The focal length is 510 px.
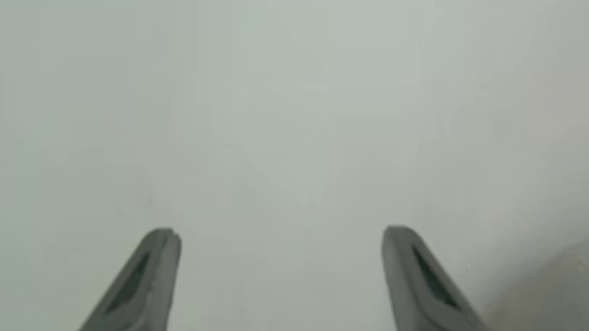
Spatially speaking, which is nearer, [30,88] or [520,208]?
[30,88]

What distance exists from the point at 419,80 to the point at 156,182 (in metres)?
0.303

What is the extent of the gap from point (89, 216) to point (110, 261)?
0.056 m

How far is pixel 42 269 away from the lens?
1.603ft

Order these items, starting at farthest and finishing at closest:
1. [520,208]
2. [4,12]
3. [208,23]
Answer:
[520,208]
[208,23]
[4,12]

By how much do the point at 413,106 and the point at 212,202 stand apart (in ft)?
0.810

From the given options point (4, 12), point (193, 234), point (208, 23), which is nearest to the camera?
point (4, 12)

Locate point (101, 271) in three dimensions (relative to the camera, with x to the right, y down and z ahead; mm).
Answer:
(-201, 111, 512)

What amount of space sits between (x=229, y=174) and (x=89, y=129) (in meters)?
0.144

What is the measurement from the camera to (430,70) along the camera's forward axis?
22.34 inches

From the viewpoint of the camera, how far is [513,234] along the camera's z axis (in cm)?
71.9

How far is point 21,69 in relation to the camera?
419mm

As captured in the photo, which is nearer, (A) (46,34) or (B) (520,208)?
(A) (46,34)

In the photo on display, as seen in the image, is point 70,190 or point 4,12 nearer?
point 4,12

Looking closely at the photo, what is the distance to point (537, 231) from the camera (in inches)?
28.97

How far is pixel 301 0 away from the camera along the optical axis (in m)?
0.487

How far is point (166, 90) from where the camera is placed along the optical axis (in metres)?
0.470

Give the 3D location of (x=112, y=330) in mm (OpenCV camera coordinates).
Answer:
(-28, 26, 75)

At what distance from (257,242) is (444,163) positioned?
9.73 inches

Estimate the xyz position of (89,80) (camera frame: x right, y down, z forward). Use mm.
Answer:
(-181, -75, 442)

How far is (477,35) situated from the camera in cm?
57.2

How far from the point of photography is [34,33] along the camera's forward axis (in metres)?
0.414

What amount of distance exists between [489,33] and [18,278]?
562 mm
